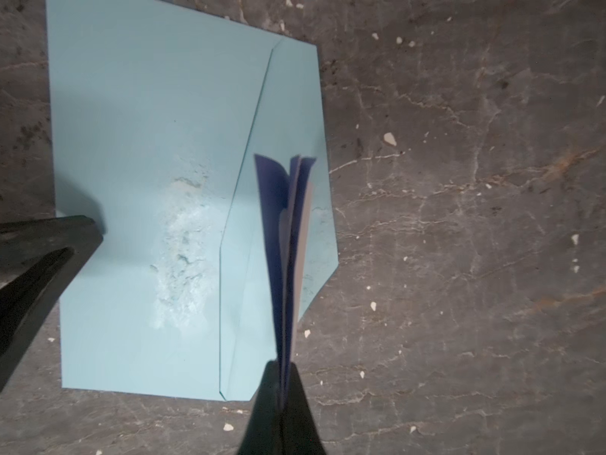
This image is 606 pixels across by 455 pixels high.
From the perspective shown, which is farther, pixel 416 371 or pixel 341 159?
pixel 416 371

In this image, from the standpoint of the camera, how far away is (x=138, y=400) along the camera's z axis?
17.4cm

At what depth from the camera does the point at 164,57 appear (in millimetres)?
122

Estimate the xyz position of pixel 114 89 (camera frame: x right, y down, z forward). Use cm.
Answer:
(-9.5, -6.5, 12.1)

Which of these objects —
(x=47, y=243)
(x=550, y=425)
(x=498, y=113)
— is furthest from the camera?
(x=550, y=425)

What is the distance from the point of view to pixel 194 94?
0.128m

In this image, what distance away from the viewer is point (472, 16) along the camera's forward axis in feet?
0.476

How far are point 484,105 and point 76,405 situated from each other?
32.5 centimetres

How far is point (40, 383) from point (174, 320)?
0.103 meters

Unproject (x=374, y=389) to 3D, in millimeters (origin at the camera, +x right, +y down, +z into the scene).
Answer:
(56, 121, 208)

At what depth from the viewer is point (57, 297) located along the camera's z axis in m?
0.118

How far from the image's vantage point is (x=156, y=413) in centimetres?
18.0

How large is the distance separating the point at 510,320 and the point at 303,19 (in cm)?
24.5

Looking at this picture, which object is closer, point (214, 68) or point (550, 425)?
point (214, 68)

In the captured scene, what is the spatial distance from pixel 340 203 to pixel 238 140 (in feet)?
0.229

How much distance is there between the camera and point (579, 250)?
203 millimetres

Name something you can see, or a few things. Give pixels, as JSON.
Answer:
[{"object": "folded letter", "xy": [289, 236]}]

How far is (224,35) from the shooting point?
12.4 cm
